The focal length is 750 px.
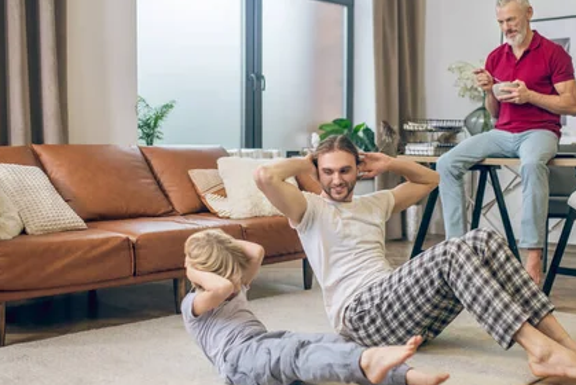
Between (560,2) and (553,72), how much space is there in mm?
2214

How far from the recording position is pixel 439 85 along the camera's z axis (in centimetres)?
622

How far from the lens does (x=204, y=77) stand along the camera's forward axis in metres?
5.18

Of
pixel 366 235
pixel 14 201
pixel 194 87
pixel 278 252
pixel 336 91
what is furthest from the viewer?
pixel 336 91

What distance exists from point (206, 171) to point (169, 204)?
0.93 feet

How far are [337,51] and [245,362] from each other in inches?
172

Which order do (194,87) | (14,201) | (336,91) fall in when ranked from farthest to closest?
(336,91) → (194,87) → (14,201)

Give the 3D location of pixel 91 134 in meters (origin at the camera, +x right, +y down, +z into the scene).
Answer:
(-1.11, -0.33, 4.34)

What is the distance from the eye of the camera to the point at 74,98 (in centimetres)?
425

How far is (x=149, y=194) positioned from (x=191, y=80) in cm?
147

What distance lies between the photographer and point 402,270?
2.27 meters

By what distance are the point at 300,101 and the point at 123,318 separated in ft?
9.72

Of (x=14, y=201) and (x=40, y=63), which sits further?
(x=40, y=63)

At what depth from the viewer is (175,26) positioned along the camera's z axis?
5.01 m

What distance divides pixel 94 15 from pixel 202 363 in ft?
8.18

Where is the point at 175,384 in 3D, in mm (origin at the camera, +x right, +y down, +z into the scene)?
(-341, 582, 2313)

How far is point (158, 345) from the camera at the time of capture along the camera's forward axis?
2.77 m

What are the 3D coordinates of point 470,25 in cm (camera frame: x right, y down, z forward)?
(147, -134, 599)

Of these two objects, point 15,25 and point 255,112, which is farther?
point 255,112

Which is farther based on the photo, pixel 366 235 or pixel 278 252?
pixel 278 252

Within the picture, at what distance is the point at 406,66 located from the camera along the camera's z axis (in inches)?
239

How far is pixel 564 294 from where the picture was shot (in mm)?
3775

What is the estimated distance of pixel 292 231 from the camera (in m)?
3.74
